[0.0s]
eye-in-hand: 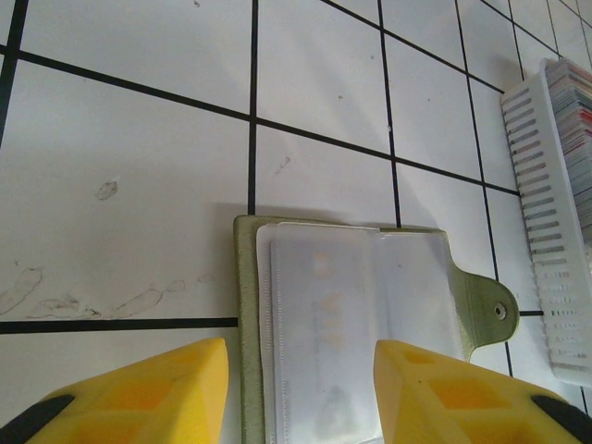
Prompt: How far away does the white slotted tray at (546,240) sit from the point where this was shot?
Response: The depth of the white slotted tray at (546,240) is 0.284 meters.

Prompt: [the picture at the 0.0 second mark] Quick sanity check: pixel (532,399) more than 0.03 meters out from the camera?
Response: yes

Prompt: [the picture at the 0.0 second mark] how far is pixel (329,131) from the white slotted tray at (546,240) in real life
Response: From the white slotted tray at (546,240) to pixel (329,131) it is 0.202 meters.

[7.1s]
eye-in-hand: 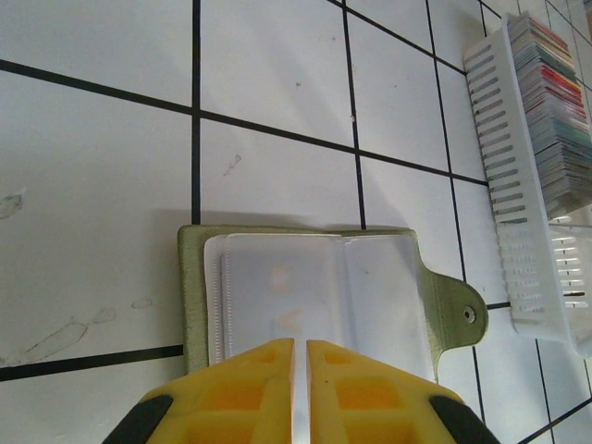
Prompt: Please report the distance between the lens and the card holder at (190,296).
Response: The scene depth at the card holder at (190,296) is 0.135 meters.

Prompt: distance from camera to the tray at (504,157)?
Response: Measured from the camera, the tray at (504,157) is 0.287 meters away.

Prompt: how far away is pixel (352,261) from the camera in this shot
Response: The image puts pixel (352,261) at a depth of 0.183 meters.

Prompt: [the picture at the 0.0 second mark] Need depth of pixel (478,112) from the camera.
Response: Measured from the camera, pixel (478,112) is 0.307 meters away.

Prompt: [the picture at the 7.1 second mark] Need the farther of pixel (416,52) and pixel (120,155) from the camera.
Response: From the camera's viewpoint, the farther of pixel (416,52) and pixel (120,155) is pixel (416,52).

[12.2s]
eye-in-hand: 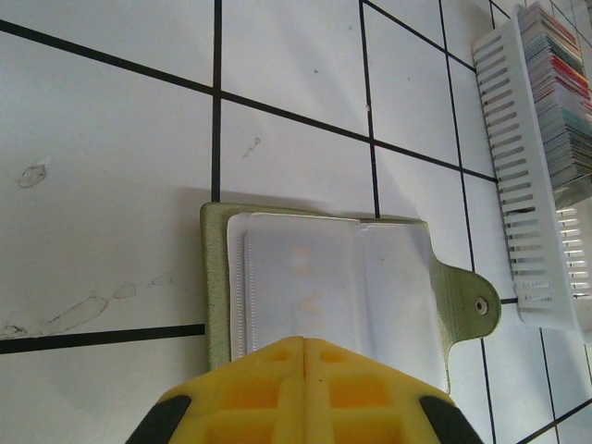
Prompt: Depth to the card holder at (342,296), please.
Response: The depth of the card holder at (342,296) is 0.165 meters.

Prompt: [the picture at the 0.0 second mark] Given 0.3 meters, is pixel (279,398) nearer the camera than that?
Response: yes

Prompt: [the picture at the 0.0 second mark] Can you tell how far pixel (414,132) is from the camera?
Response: The camera is separated from pixel (414,132) by 0.255 meters.

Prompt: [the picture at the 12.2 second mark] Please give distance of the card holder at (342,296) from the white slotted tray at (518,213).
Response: Measured point to point, the card holder at (342,296) and the white slotted tray at (518,213) are 0.200 meters apart.

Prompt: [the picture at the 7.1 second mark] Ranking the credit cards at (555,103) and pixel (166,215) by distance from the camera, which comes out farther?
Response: Of the credit cards at (555,103) and pixel (166,215), the more remote from the camera is the credit cards at (555,103).

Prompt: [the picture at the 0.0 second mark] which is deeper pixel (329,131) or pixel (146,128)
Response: When pixel (329,131) and pixel (146,128) are compared by camera distance, the farther is pixel (329,131).

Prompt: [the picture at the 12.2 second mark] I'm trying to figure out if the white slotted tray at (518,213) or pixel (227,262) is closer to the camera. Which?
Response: Between the white slotted tray at (518,213) and pixel (227,262), the one closer to the camera is pixel (227,262).

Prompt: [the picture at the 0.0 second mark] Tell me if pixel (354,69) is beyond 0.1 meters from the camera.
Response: yes

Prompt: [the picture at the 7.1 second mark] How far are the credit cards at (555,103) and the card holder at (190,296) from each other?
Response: Measured point to point, the credit cards at (555,103) and the card holder at (190,296) are 0.298 meters apart.

